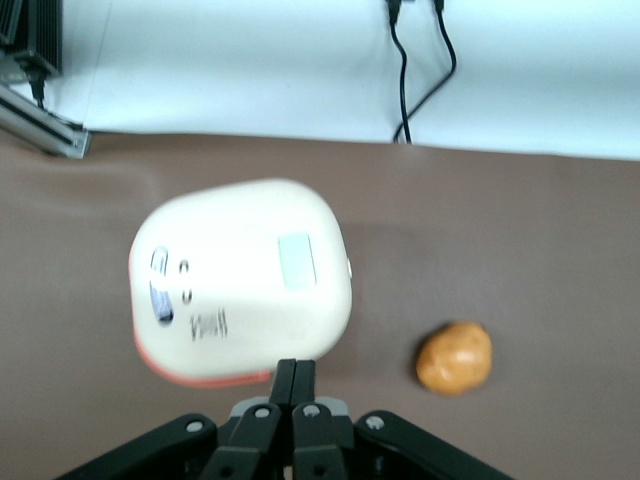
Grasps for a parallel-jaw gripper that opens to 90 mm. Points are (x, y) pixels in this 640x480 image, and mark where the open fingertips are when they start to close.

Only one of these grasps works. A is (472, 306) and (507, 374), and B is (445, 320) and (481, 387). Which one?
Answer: B

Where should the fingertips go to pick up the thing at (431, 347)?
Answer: [[433, 326], [474, 392]]

